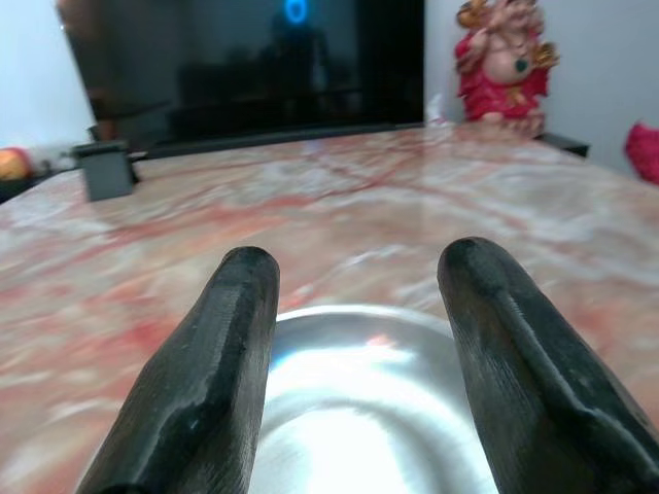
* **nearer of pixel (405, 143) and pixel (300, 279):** pixel (300, 279)
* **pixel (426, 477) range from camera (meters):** 0.183
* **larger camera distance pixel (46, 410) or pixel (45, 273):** pixel (45, 273)
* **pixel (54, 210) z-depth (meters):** 0.606
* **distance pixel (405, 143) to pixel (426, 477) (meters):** 0.646
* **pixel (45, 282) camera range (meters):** 0.398
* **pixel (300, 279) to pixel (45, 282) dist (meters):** 0.254
